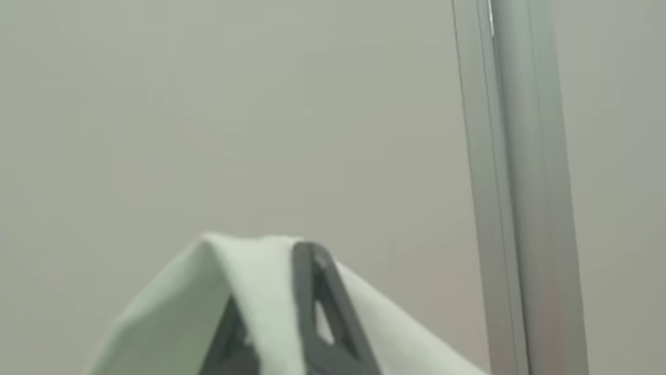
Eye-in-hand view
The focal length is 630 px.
Distance of the spot at (119,148) from the lens?
Answer:
352 millimeters
What depth does the camera see the spot at (354,8) at?
Answer:
407 millimeters
What's the z-distance of the spot at (638,263) from the camera?
Answer:
421 millimeters
Say the depth of the spot at (132,245).
Answer:
346 millimeters
Is the spot at (347,216) less than 700 millimeters from the camera?
Answer:
Yes
I'd like the distance from the camera to the spot at (339,132).
Answer:
387 millimeters
